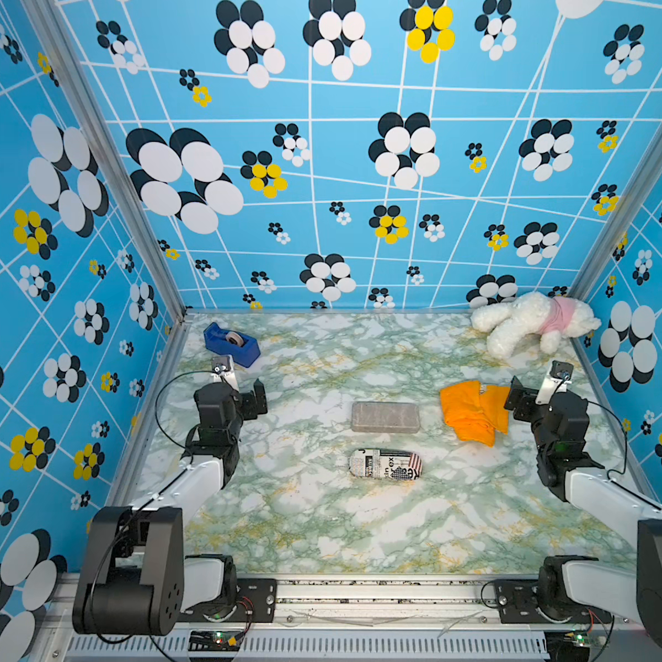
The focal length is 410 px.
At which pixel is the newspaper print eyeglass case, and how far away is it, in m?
(371, 463), 0.885 m
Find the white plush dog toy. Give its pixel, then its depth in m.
(548, 319), 1.083 m
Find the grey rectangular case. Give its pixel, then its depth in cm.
(388, 417), 96.6 cm
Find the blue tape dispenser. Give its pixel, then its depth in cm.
(235, 346), 107.0 cm
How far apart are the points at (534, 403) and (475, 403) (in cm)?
20.3
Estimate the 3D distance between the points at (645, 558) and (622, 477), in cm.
53.9
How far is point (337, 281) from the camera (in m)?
1.193
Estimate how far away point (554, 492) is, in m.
0.666
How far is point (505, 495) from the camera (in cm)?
87.9
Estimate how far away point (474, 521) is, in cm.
84.8
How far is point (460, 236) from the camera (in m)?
1.081
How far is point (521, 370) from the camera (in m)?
1.087
